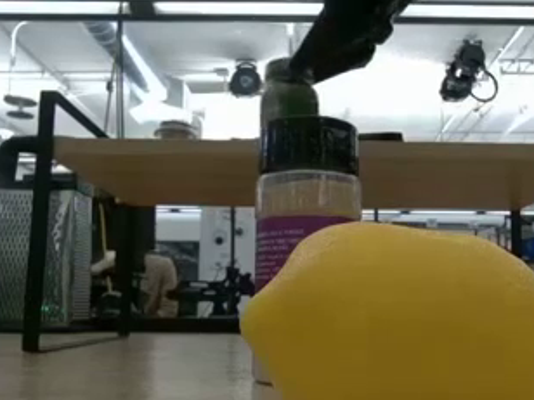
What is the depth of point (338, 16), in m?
0.483
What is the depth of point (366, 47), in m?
0.595
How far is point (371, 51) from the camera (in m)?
0.579
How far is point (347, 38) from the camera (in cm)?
47.9
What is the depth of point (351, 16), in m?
0.482
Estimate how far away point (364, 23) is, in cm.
47.4
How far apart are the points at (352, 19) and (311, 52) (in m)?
0.044
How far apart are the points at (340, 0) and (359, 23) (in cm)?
2.6
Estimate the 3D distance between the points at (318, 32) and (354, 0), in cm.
4.1
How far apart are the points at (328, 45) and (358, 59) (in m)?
0.082
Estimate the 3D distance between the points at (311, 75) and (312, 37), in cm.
6.8
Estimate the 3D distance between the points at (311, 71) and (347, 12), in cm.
8.1
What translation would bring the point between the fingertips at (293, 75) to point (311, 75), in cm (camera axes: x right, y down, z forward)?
1.6, -0.8, 2.8
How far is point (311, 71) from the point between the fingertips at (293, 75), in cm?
3.5
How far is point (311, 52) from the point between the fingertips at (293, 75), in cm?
4.0
